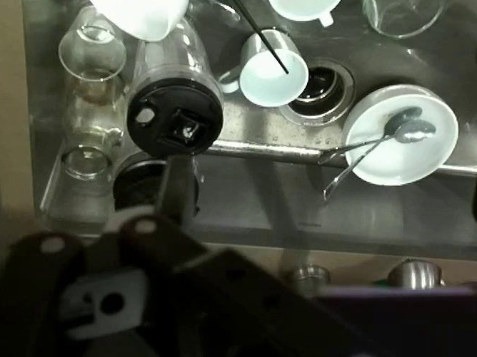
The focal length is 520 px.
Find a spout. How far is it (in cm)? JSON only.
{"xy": [415, 273], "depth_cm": 48.3}
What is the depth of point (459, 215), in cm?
81.8
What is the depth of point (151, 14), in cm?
57.4
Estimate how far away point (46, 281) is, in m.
0.097
